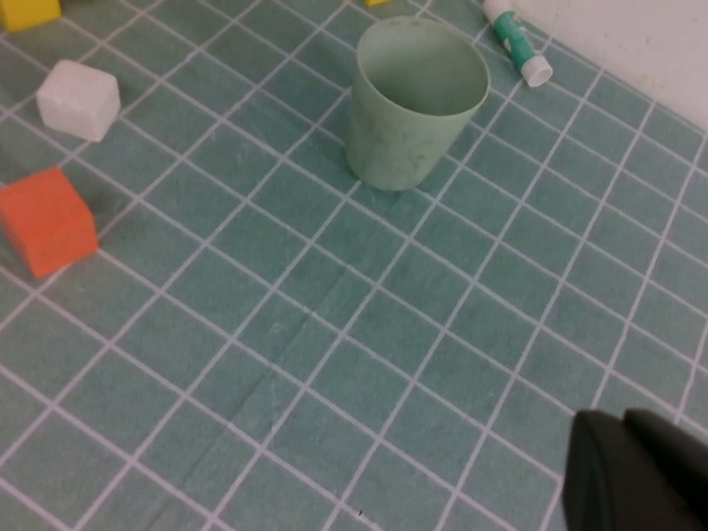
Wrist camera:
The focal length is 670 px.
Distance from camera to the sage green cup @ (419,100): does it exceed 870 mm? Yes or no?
no
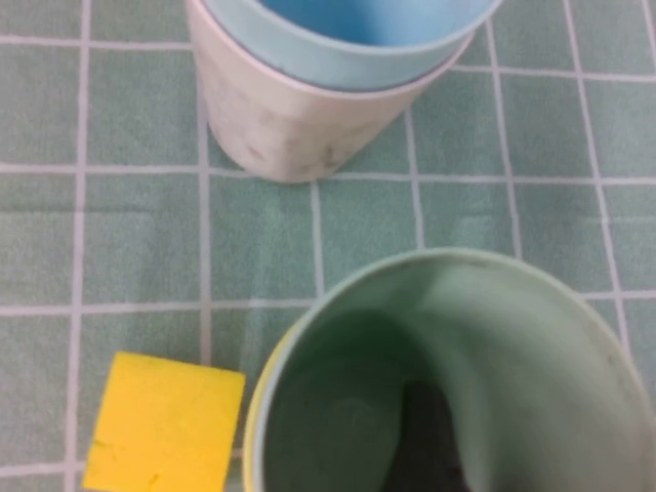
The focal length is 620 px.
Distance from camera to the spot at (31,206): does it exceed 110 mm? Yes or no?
yes
